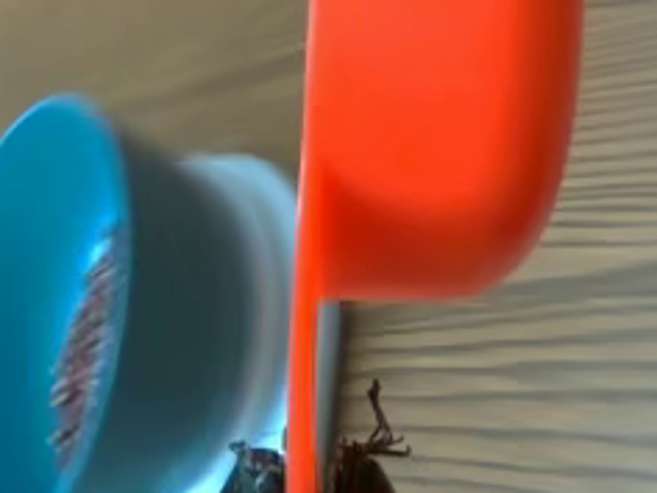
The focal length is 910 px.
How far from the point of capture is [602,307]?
265 mm

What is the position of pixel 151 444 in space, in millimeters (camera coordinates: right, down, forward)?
(-55, 61, 288)

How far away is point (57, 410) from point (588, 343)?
23.4 cm

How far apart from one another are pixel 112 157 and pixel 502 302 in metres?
0.133

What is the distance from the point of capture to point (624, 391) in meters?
0.255

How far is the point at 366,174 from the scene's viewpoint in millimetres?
95

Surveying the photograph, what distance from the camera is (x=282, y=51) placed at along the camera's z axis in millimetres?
414

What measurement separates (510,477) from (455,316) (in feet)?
0.181

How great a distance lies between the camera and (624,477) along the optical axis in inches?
9.90

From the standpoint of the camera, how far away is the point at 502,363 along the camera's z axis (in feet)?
0.947

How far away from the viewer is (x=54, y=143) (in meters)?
0.362

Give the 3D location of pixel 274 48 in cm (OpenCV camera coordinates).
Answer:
(-2.5, -9.3, 41.8)

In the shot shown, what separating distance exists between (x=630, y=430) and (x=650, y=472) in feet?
0.039

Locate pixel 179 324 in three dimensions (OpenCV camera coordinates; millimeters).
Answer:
(-46, 24, 284)

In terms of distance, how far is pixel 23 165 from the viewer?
14.69 inches

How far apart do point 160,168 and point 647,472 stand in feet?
0.574

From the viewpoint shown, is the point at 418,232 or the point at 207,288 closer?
the point at 418,232

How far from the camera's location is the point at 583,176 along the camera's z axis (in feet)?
0.912
